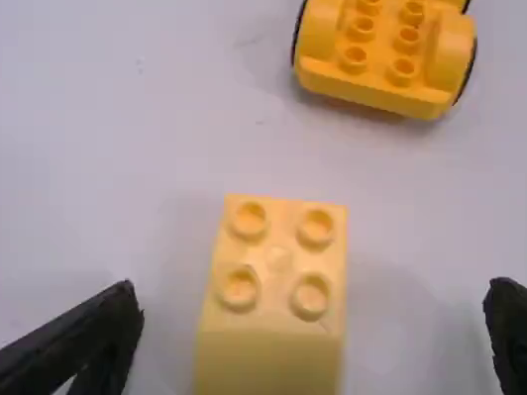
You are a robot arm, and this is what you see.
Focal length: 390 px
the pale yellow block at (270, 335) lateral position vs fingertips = Left: 0.01 m
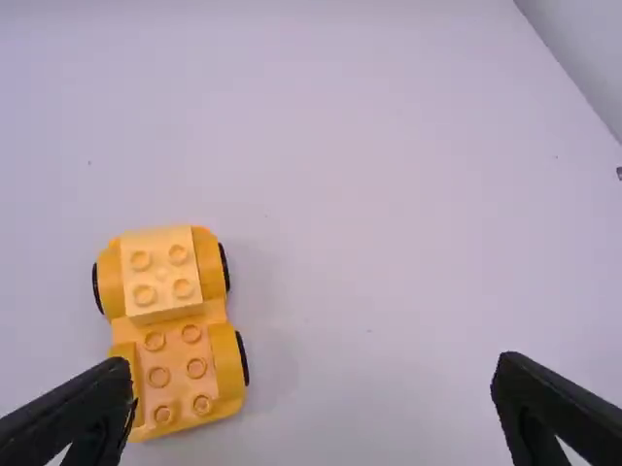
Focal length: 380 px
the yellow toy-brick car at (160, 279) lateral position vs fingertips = Left: 0.07 m
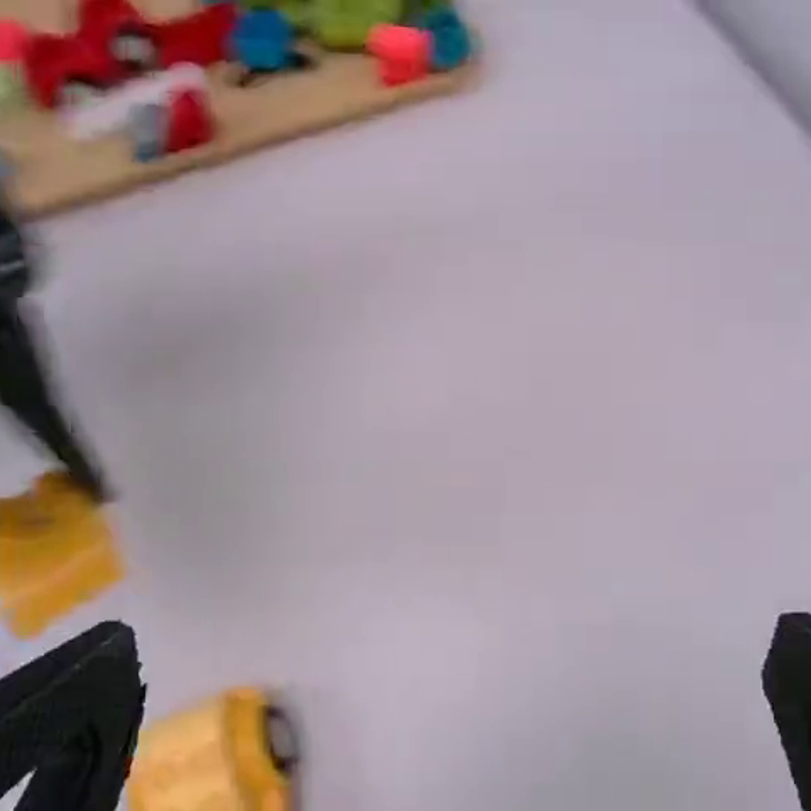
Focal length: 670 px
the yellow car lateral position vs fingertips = Left: 0.09 m
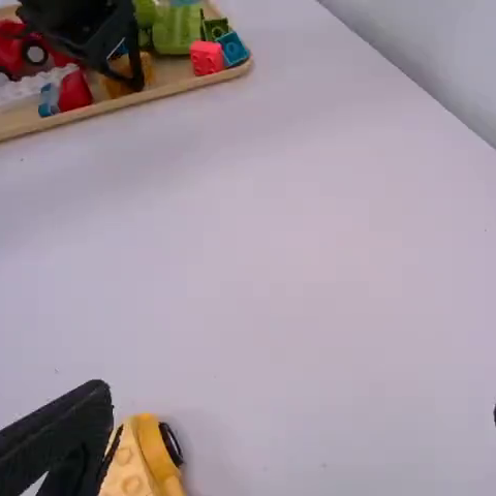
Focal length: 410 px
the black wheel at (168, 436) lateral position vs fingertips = Left: 0.08 m
